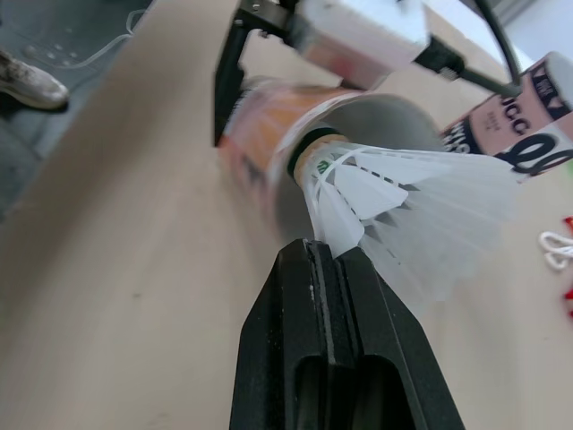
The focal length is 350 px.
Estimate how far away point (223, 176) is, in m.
0.236
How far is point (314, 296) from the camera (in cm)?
6.6
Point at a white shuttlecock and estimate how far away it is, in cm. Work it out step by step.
Position in the image: (423, 210)
Opposite edges: (327, 144), (481, 252)
Size in the image = sqrt((481 - 327)^2 + (252 - 144)^2) = 188 px
True size: about 6.7 cm
Depth = focal length * true size / size in the image = 350 * 6.7 / 188 = 12.5 cm
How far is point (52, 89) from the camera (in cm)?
89.5
